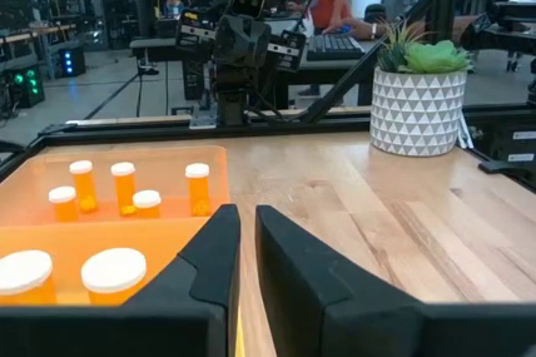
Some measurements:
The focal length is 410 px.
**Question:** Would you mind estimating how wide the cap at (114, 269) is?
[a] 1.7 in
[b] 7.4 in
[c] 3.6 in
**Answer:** a

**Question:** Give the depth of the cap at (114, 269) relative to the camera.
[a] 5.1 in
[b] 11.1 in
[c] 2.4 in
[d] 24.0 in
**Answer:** b

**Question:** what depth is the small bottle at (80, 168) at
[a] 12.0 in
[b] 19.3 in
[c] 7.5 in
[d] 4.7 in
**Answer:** b

